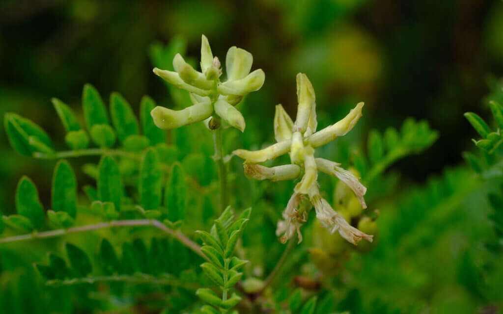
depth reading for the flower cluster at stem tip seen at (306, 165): 15 cm
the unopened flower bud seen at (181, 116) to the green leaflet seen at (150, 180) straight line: 3 cm
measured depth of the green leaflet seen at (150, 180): 18 cm
